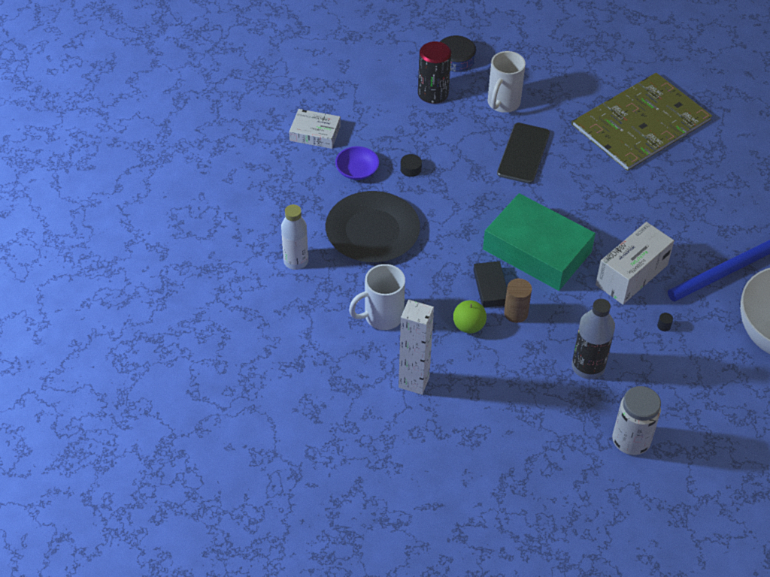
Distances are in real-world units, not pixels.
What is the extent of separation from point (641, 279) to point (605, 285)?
66 millimetres

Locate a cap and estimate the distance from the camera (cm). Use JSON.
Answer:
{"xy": [665, 321], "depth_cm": 248.3}

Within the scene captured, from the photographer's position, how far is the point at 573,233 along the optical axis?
8.436ft

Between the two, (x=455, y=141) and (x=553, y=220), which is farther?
(x=455, y=141)

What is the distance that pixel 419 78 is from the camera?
9.295 feet

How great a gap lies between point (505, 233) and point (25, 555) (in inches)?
41.03

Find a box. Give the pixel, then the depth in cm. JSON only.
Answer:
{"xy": [315, 128], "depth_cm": 277.8}

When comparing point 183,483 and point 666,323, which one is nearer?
point 183,483

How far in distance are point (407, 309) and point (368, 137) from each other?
2.130 feet

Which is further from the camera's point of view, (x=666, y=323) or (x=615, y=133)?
(x=615, y=133)

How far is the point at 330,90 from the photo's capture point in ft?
9.482

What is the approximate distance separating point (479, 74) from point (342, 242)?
56.5 cm

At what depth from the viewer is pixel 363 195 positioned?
268.4 cm

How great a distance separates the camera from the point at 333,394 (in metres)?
2.405

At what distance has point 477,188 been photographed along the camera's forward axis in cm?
271.9

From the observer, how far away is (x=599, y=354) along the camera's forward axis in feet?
7.792

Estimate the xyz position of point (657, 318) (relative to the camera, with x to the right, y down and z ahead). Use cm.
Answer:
(50.6, 5.7, 251.9)

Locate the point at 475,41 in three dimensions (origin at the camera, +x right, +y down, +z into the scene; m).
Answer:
(0.200, -0.545, 2.993)

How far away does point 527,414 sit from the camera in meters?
2.384
